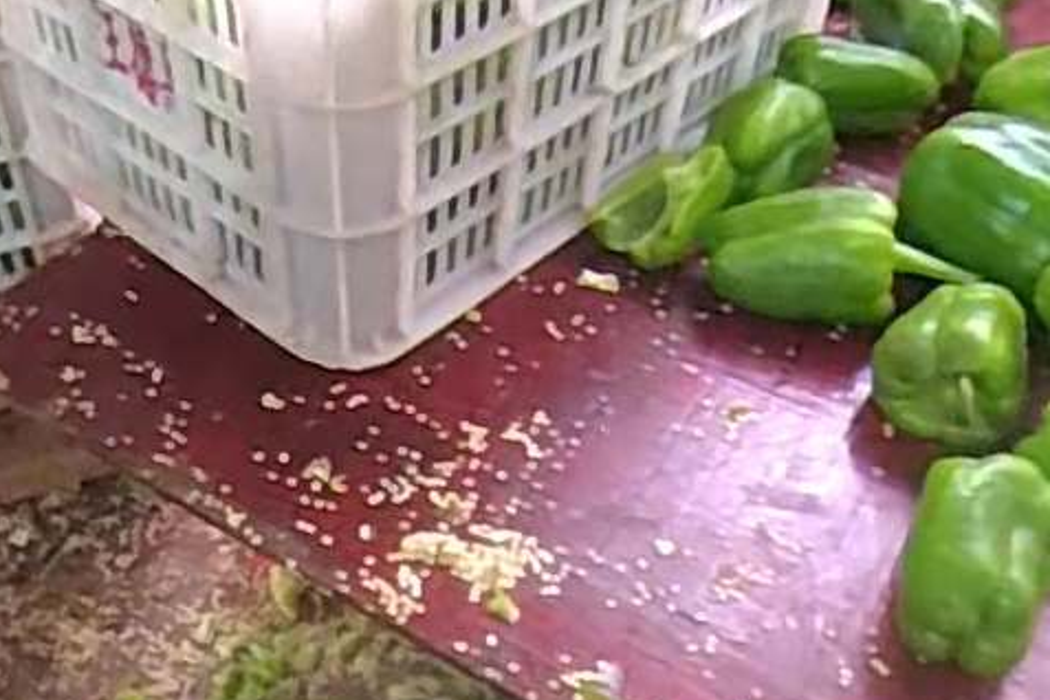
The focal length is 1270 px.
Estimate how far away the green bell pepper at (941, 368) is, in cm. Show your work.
Edges: (950, 284), (950, 453)
Real size ~ 8.8 cm
Size in the image = 453 - 284 = 169 px
Distance from the camera = focal length * real size / size in the image = 1270 * 8.8 / 169 = 66.1 cm
